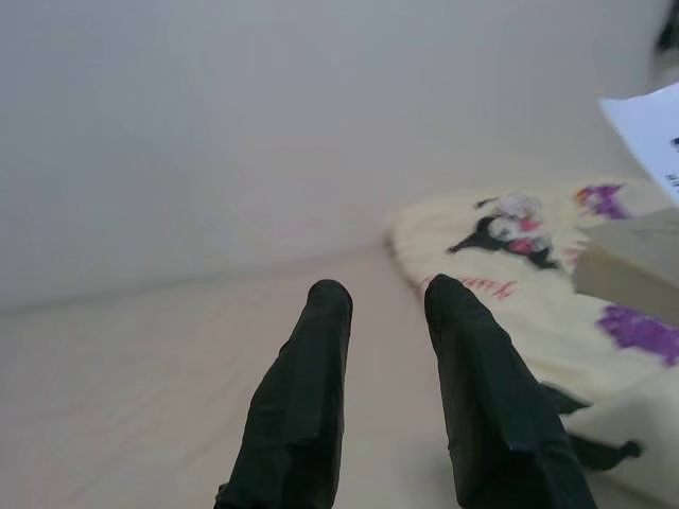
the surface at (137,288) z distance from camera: 34.8 inches
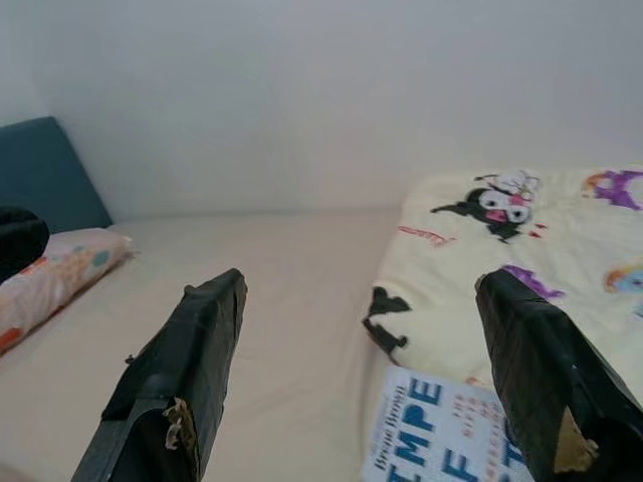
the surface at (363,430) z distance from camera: 21.7 inches
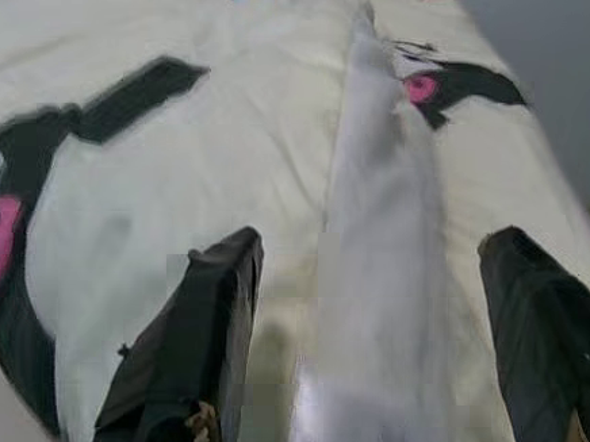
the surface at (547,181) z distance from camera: 14.3 inches
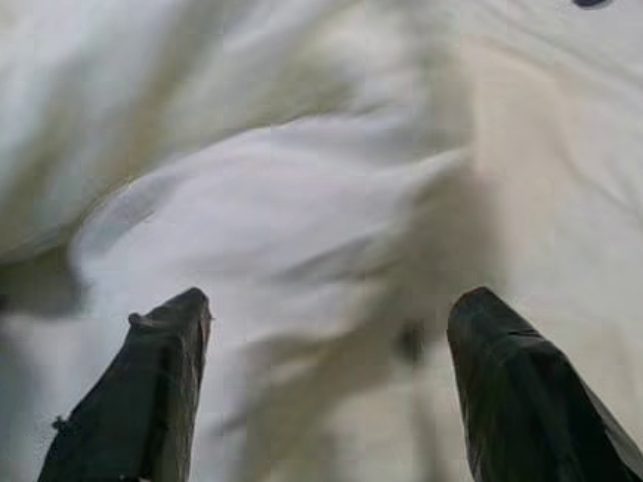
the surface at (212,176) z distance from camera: 8.3 inches
